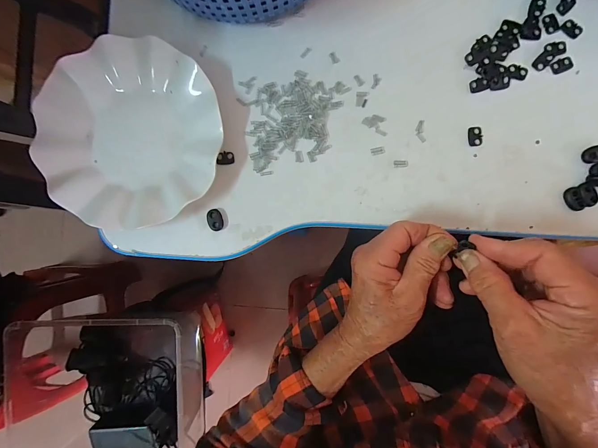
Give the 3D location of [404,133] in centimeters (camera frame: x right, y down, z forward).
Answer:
(10.1, -8.7, 29.2)

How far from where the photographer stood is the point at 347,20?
0.303m

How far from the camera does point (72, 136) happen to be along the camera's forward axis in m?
0.306

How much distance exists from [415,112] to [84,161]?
0.333 m

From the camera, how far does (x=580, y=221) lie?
0.275 metres

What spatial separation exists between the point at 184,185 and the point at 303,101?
0.141 meters

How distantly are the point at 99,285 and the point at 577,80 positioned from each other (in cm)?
107.2

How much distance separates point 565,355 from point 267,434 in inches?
9.91

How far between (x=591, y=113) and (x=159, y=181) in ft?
1.362

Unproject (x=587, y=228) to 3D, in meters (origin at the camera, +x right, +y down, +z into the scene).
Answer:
(0.261, 0.005, 0.275)

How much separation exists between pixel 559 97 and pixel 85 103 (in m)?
0.463

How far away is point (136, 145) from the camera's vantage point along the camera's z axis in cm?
31.2

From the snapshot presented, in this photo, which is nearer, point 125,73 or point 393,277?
point 393,277

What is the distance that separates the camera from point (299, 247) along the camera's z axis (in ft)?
3.075

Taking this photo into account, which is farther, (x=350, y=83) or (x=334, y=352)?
(x=350, y=83)

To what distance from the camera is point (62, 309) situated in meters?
1.031

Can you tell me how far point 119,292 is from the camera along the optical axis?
0.916 metres

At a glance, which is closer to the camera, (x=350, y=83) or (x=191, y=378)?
(x=350, y=83)

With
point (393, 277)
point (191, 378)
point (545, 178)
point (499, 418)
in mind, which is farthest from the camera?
point (191, 378)

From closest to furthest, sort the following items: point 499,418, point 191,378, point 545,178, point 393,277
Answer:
point 393,277
point 545,178
point 499,418
point 191,378

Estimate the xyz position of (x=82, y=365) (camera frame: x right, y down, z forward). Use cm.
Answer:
(-43.1, 28.3, 58.4)

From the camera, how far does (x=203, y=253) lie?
11.86 inches

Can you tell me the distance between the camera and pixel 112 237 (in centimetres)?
30.4
